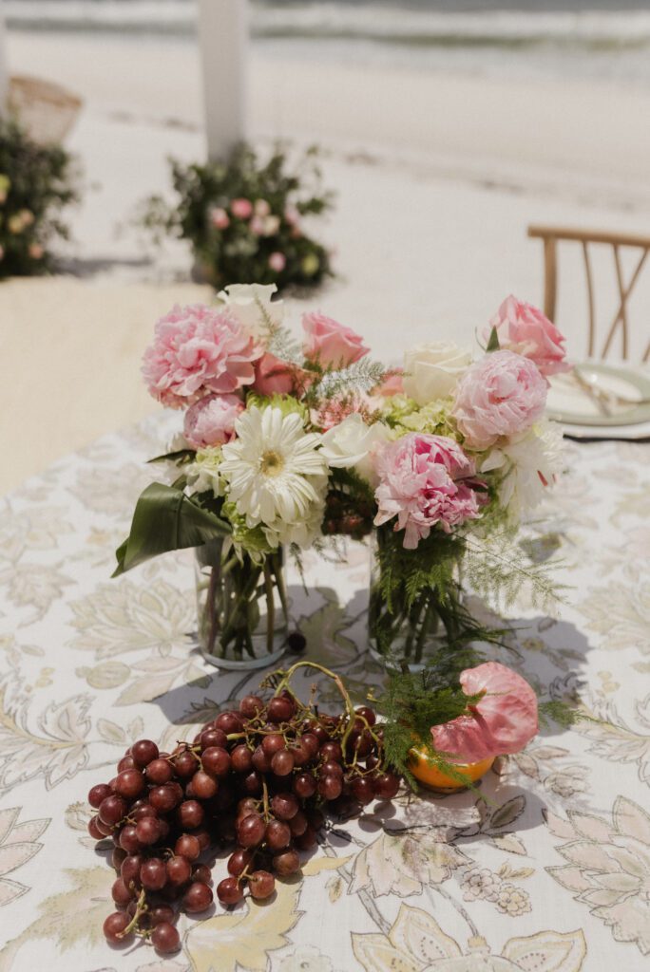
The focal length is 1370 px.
Q: Tell me how wide the glass cylinder vase at pixel 408,618 is. Answer in m. Return JSON.
A: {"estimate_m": 0.084}
Q: Give the depth of the halved orange at pixel 442,777 relative to the camera. Answer in m. Return JSON.
A: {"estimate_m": 1.055}
